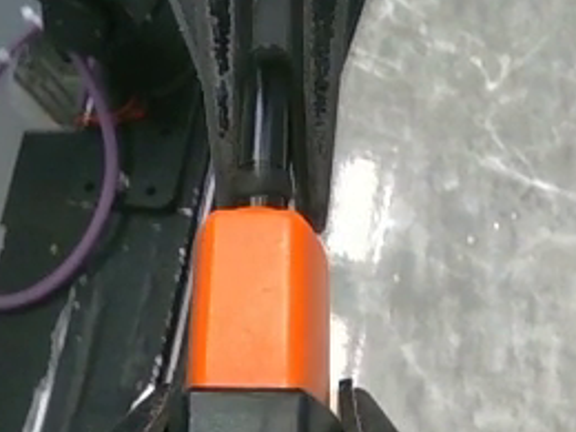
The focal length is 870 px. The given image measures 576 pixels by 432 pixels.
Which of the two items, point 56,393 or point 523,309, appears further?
point 56,393

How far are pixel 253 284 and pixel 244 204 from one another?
19 millimetres

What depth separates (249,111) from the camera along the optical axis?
13.5 cm

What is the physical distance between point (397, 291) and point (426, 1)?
18.4cm

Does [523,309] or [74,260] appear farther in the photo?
[74,260]

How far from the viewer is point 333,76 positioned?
0.454 ft

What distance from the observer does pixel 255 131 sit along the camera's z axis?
134mm

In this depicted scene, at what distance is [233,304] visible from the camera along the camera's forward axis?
0.11m

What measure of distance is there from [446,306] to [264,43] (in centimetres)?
33.8

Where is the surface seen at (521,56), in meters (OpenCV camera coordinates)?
(0.133, -0.090, 0.504)

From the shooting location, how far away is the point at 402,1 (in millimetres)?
539

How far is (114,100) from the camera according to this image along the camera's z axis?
0.54 meters

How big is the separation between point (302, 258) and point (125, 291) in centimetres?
39.8

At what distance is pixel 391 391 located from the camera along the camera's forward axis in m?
0.44

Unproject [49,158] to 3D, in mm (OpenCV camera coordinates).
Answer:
(-147, -35, 546)

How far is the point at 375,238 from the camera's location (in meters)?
0.48

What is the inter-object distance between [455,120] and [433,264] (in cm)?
8.7

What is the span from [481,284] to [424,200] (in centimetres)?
5.8

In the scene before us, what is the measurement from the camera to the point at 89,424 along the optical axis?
474 mm

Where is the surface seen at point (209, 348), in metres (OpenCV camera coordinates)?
(-0.010, 0.017, 0.110)
